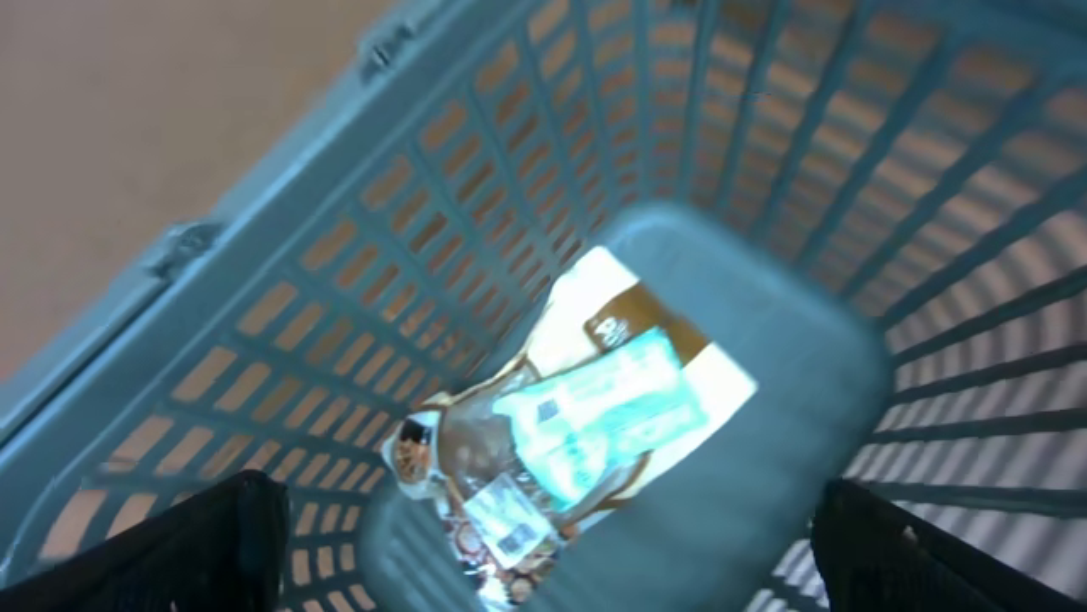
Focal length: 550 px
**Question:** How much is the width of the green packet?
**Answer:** 7.0 centimetres

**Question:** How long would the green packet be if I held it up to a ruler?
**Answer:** 11.9 centimetres

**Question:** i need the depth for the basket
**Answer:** 29.9 centimetres

